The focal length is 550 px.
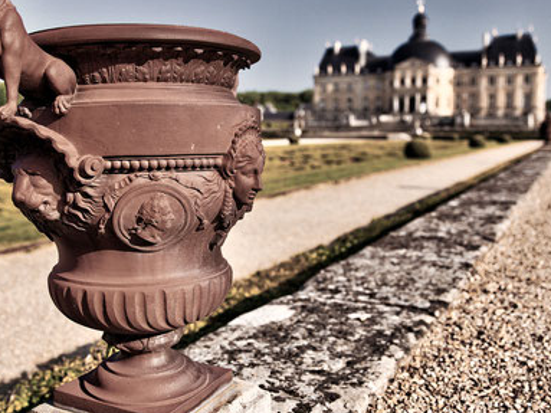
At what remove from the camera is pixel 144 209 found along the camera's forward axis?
1413 mm

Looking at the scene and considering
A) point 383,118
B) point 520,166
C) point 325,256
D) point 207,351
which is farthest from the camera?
point 383,118

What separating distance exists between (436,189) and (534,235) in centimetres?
640

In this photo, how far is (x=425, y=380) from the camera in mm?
2307

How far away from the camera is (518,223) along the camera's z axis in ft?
19.6

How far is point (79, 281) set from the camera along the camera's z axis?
4.95ft

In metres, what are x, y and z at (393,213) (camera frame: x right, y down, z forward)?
(1.72, 0.11, 8.24)

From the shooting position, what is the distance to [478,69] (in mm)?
69260

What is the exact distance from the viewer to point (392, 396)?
2.16 m

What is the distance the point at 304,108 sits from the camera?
229 ft

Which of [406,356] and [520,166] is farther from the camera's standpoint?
[520,166]

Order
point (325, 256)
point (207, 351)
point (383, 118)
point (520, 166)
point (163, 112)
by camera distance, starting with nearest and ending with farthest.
point (163, 112) < point (207, 351) < point (325, 256) < point (520, 166) < point (383, 118)

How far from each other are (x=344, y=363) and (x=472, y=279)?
1.83 metres

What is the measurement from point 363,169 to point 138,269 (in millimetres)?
14440

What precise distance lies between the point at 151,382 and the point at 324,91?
2813 inches

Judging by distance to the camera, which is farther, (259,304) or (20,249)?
(20,249)

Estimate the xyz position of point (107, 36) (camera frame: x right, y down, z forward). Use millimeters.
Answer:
(-413, -416, 1335)

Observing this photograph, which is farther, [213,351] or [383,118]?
[383,118]

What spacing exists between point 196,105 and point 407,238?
347 centimetres

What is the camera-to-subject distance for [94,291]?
148 centimetres

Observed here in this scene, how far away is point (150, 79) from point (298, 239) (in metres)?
5.48

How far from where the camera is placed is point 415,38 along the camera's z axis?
6854 cm

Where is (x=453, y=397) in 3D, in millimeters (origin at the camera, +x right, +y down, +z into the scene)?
(687, 740, 2179)
